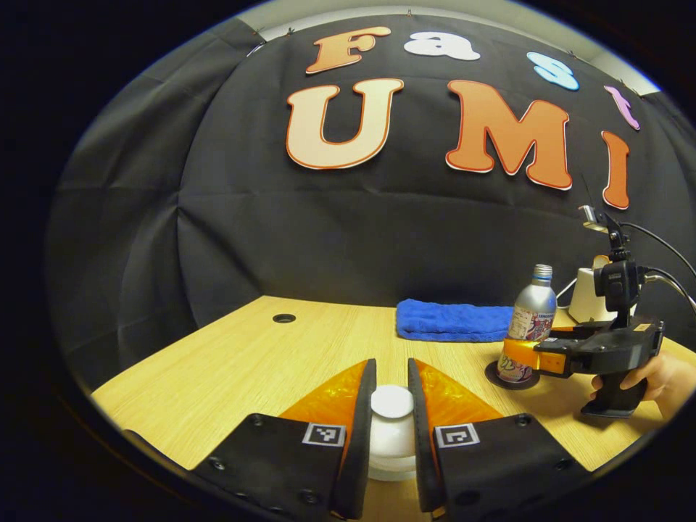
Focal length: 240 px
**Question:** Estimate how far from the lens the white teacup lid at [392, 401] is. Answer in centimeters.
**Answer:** 9.4

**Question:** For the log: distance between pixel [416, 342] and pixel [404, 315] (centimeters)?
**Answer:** 9.4

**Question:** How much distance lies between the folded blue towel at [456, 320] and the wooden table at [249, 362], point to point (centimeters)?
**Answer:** 42.9

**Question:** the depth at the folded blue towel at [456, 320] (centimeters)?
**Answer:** 45.7

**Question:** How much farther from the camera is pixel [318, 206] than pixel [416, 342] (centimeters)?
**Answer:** 15.4

